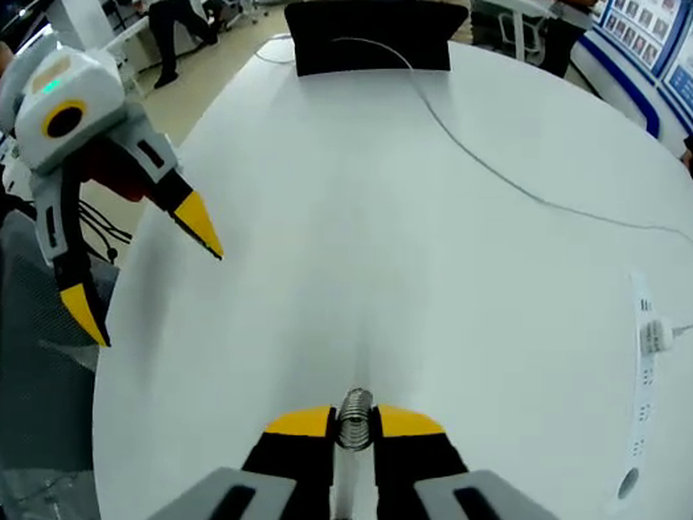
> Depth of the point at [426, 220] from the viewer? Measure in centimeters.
23 cm.
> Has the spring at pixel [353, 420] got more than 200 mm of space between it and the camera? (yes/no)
No.
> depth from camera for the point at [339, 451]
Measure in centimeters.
16 cm.
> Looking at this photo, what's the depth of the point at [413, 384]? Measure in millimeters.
177 mm.
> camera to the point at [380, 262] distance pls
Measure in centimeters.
21 cm.
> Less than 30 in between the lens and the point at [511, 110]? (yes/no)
Yes.
